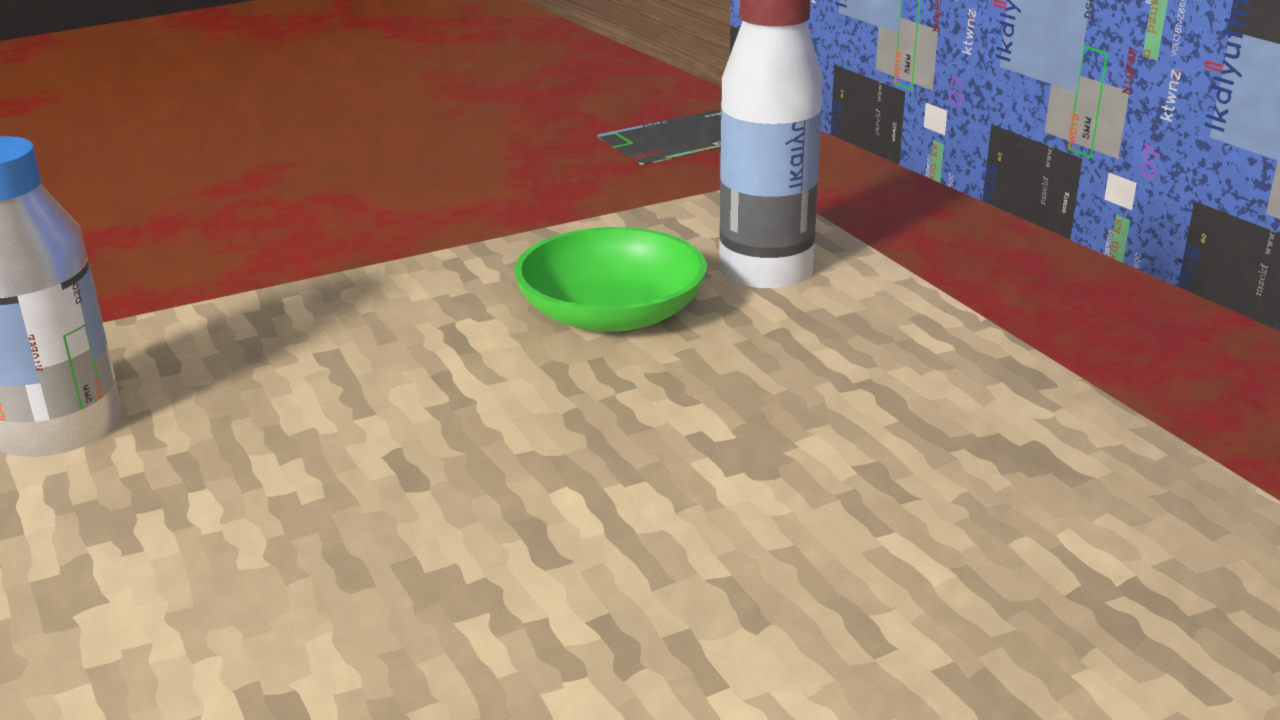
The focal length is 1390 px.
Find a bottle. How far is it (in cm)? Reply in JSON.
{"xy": [770, 147], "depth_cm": 59.5}
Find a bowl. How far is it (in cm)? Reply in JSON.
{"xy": [610, 277], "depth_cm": 62.9}
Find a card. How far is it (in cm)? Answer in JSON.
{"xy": [668, 138], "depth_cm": 79.7}
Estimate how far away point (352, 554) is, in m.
0.459
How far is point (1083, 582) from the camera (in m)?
0.441
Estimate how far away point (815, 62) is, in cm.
59.2
